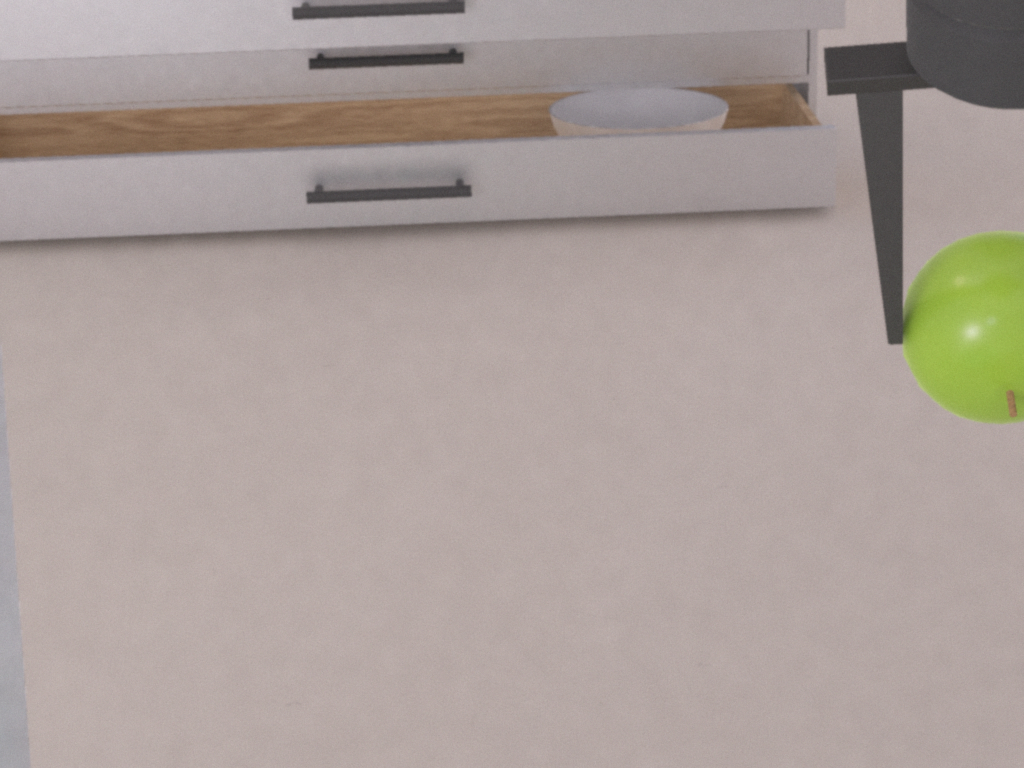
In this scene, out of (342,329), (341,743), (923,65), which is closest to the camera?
(923,65)

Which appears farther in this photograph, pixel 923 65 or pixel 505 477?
pixel 505 477

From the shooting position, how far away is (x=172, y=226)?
6.637 ft

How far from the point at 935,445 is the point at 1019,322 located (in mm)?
808

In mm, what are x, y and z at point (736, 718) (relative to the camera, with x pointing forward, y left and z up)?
(1173, -119, -177)

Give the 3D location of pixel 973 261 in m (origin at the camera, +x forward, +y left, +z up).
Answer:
(0.735, -0.153, 0.041)

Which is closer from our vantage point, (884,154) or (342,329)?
(884,154)

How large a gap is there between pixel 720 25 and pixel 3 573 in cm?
147.5

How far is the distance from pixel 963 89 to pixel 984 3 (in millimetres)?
33

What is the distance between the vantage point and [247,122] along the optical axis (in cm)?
225.4

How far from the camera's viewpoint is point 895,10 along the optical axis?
294.2 centimetres

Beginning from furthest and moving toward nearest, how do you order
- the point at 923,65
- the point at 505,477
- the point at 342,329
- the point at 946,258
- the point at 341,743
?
the point at 342,329 → the point at 505,477 → the point at 341,743 → the point at 946,258 → the point at 923,65

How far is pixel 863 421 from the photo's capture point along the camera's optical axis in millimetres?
1565

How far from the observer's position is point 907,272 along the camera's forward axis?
1.882m

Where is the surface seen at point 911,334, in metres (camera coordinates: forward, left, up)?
(0.747, -0.135, 0.017)

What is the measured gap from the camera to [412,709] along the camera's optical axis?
1193 mm

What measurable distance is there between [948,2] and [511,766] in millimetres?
605

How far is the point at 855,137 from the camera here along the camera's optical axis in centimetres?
231.7

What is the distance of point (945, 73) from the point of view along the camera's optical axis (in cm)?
64.6

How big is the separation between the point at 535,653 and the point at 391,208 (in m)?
0.846

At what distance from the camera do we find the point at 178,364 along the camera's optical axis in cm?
172.2

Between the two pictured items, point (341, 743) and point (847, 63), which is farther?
point (341, 743)

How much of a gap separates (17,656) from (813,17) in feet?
4.892
